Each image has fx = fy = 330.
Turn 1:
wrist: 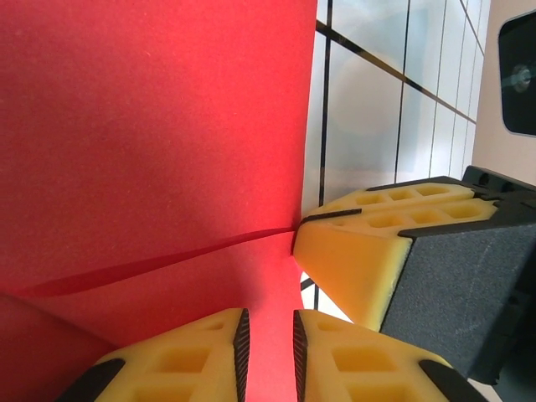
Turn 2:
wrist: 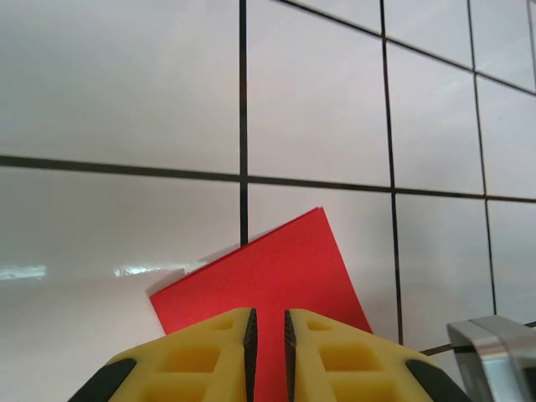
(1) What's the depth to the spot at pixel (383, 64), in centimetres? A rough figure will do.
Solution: 21 cm.
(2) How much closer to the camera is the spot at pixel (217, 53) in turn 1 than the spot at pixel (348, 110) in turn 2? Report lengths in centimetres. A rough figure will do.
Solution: 11 cm.
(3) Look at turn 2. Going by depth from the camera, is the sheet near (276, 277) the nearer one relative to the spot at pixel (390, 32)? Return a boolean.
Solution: True
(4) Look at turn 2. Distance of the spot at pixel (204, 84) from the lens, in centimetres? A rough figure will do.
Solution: 15 cm.
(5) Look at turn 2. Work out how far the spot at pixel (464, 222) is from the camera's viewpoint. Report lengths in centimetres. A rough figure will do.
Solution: 23 cm.
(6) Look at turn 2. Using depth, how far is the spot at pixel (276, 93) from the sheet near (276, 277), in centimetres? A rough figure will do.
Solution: 9 cm.
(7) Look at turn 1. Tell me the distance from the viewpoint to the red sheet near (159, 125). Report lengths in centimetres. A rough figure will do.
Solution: 7 cm.
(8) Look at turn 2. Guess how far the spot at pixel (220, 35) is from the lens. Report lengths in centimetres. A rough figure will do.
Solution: 16 cm.
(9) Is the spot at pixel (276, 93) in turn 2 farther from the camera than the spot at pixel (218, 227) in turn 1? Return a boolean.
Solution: True
